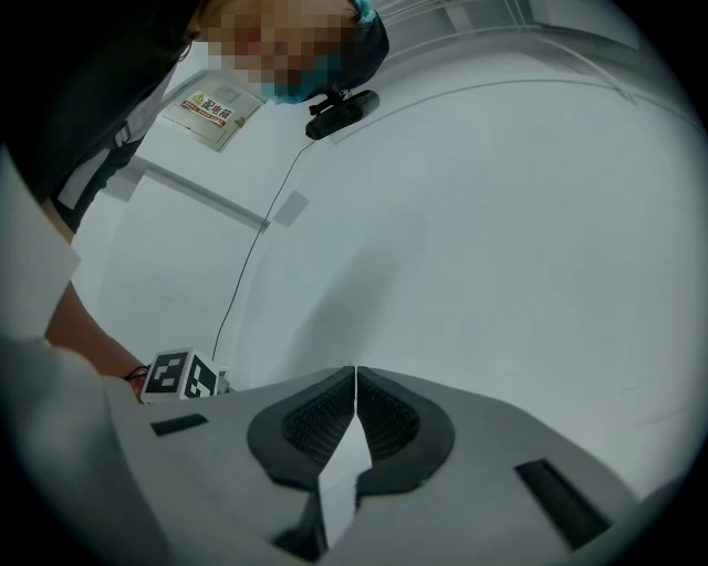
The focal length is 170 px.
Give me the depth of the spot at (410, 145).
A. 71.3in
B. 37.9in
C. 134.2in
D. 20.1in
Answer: D.
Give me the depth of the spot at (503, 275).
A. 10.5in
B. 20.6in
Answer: A.
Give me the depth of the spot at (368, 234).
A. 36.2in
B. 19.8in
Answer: B.
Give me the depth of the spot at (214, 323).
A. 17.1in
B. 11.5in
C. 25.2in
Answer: C.
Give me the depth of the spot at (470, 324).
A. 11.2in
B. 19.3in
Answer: A.
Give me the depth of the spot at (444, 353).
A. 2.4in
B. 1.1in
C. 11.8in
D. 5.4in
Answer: C.
